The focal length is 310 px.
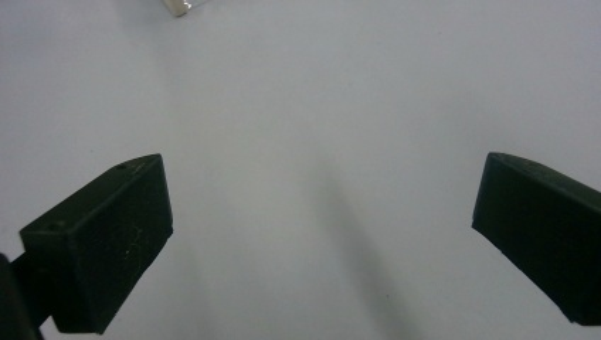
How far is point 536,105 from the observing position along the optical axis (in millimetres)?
197

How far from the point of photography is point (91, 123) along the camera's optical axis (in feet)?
0.713

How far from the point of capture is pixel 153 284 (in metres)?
0.171

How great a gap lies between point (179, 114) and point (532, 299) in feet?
0.769

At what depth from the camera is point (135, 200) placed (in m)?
0.073

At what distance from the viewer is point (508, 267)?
160 millimetres

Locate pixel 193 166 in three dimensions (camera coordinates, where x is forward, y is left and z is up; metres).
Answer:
(0.198, 0.068, 0.002)

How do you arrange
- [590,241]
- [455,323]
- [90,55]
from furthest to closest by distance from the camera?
[90,55] > [455,323] > [590,241]

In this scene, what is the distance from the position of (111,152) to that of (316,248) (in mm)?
152

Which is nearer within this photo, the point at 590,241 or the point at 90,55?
the point at 590,241

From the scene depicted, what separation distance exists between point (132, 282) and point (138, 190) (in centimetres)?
2.1

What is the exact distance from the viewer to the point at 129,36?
0.249 meters

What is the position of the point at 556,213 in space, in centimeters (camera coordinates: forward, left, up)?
(6.7, -5.6, -1.0)

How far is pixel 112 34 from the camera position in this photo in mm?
251

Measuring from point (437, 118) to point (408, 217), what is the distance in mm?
70

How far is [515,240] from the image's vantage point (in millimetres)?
78

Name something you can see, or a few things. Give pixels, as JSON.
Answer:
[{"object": "bag", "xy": [180, 6]}]

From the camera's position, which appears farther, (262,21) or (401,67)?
(262,21)
